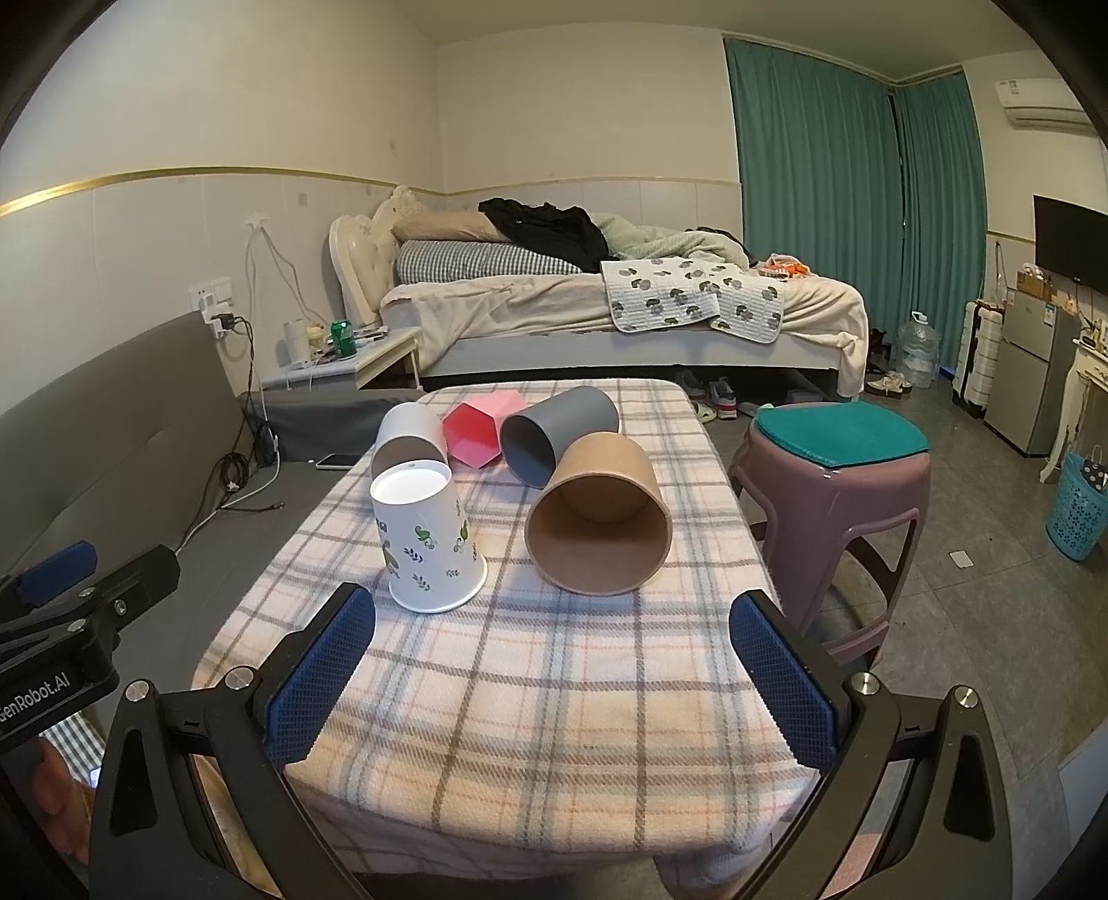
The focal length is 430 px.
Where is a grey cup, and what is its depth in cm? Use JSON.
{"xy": [555, 433], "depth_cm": 35.5}
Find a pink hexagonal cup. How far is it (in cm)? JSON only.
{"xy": [478, 430], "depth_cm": 41.1}
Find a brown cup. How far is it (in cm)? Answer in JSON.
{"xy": [601, 516], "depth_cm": 32.9}
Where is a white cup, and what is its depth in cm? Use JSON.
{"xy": [407, 435], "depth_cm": 34.9}
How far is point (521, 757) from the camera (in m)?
0.172
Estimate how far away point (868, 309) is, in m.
2.595
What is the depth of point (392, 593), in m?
0.274
